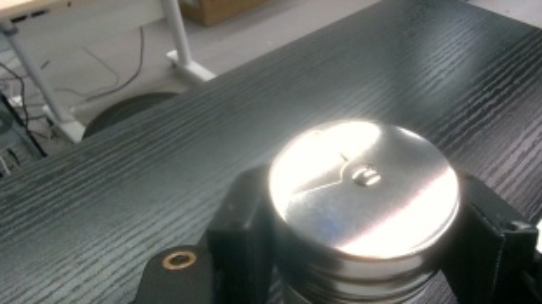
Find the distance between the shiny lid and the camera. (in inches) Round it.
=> Roughly 3 inches.
